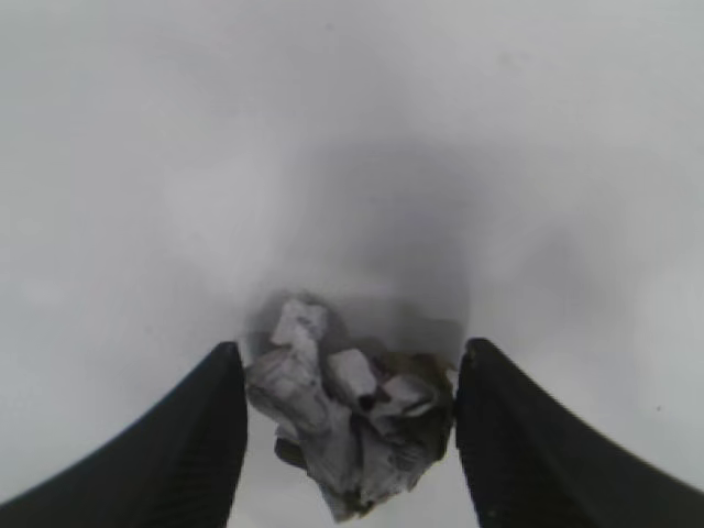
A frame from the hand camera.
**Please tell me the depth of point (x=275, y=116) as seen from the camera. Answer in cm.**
10.9 centimetres.

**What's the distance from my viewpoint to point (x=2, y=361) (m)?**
0.128 metres.

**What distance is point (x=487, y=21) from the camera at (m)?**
0.103 metres.

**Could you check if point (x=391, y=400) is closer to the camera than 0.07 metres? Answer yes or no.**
No.

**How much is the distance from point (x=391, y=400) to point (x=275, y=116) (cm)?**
6.2 centimetres.

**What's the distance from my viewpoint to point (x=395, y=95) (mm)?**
108 millimetres.

